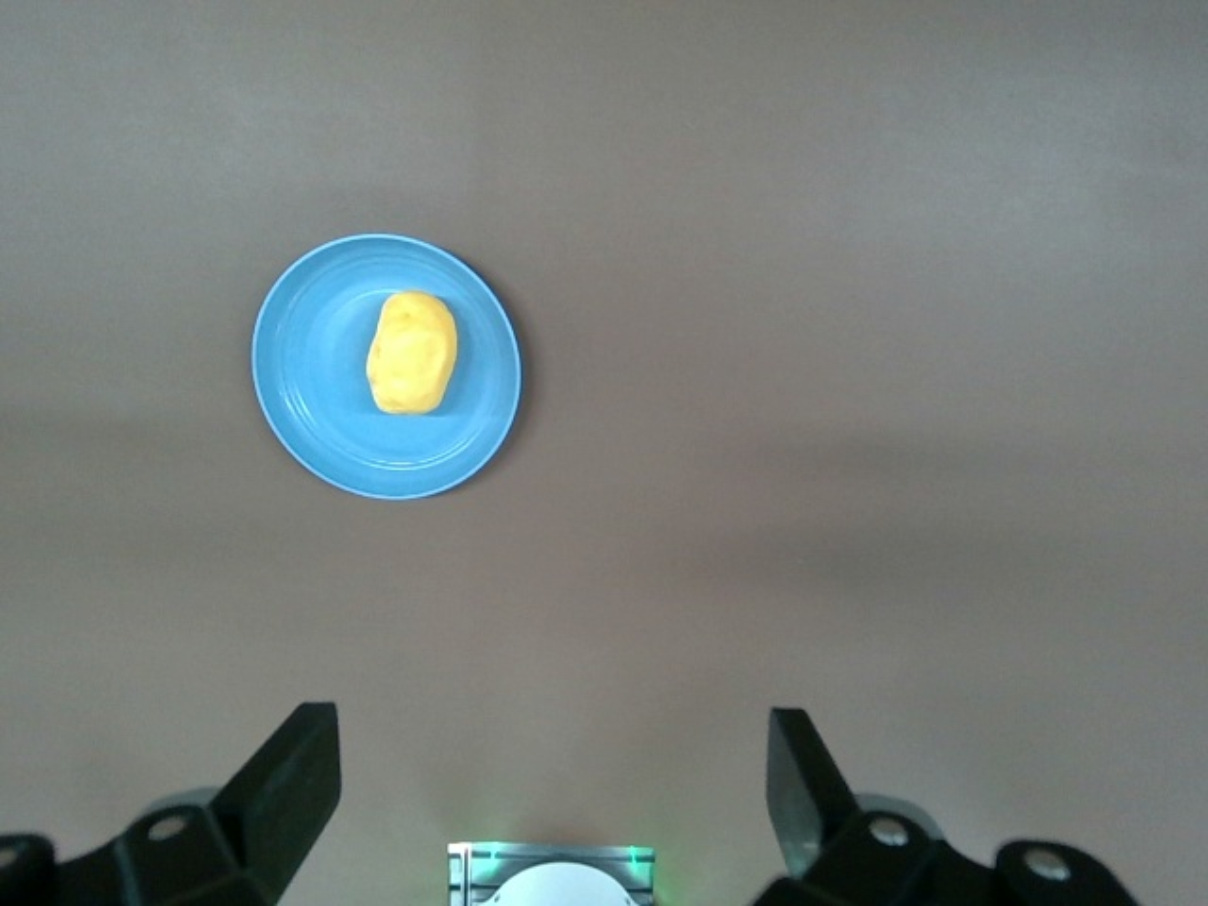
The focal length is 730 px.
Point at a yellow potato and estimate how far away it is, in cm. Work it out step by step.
Location: (412, 350)
Edges: (394, 412), (431, 297)
Size in the image = sqrt((431 - 394)**2 + (412 - 297)**2) = 121 px
True size ~ 8.6 cm
Depth = focal length * true size / size in the image = 730 * 8.6 / 121 = 51.9 cm
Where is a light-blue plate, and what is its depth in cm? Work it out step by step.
Location: (316, 325)
Edges: (251, 367), (520, 367)
Size in the image = 520 - 251 = 269 px
True size ~ 20.1 cm
Depth = focal length * true size / size in the image = 730 * 20.1 / 269 = 54.5 cm
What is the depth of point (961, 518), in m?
0.601
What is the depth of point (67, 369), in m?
0.558
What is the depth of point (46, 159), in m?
0.519
